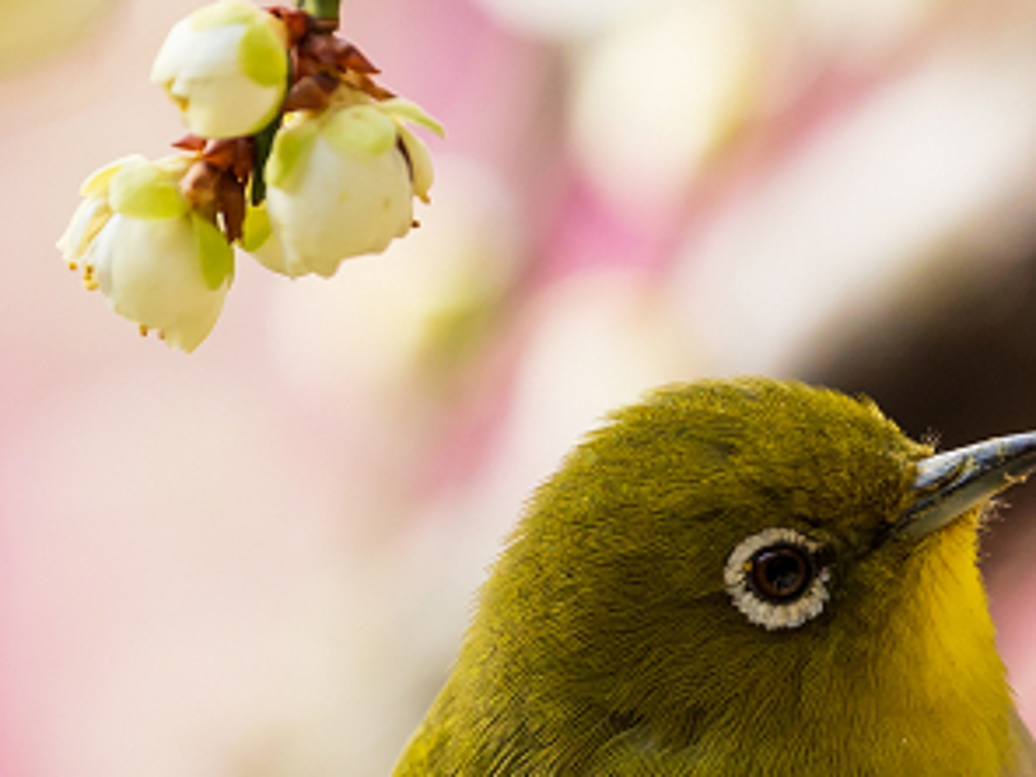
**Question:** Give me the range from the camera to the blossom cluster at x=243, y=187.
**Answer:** Approx. 18.2 cm.

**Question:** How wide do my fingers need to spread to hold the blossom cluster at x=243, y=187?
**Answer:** Approx. 2.1 cm.

